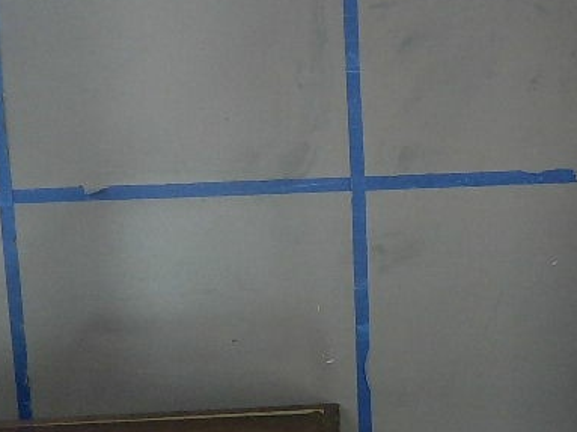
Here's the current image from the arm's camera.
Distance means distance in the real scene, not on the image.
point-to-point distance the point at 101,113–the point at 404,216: 22 centimetres
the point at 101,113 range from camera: 50 centimetres
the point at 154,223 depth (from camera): 50 centimetres
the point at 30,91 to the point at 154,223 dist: 12 centimetres
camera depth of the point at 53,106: 50 centimetres
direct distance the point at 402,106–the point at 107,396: 30 centimetres
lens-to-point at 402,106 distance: 48 centimetres
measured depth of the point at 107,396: 52 centimetres
